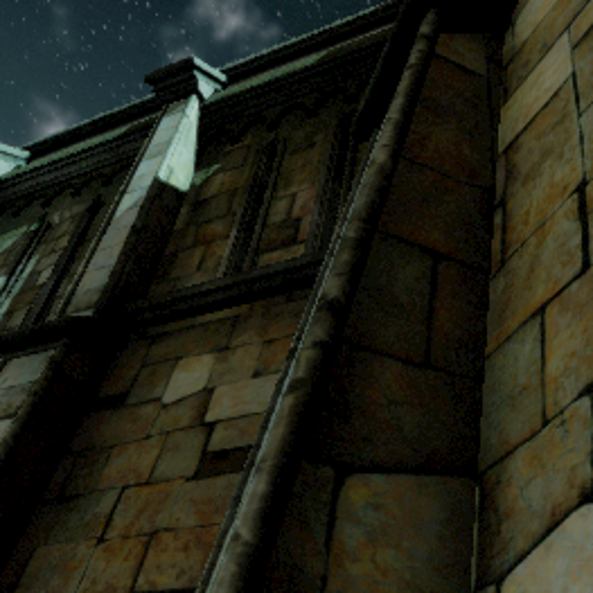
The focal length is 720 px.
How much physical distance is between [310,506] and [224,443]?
3425mm

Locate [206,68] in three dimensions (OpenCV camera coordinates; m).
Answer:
(-1.11, -2.96, 9.65)

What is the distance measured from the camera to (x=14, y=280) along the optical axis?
928 centimetres

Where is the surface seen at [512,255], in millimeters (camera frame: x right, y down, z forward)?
(860, -159, 2759)

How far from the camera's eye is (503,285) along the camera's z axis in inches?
107

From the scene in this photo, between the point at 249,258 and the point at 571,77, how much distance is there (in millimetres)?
4456

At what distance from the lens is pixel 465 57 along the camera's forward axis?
398 centimetres

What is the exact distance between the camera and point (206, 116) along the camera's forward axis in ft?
31.3

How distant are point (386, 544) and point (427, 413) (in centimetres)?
49

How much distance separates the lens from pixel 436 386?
2.42 m

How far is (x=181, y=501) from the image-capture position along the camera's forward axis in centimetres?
510

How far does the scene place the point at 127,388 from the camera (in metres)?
6.50

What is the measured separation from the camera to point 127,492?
544 cm

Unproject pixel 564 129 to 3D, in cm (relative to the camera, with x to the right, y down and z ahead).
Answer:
(111, -68, 286)

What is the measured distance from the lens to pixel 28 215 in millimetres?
10485

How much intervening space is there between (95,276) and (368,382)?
5647mm

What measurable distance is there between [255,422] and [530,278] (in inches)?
126

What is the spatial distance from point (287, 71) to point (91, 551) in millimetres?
6115
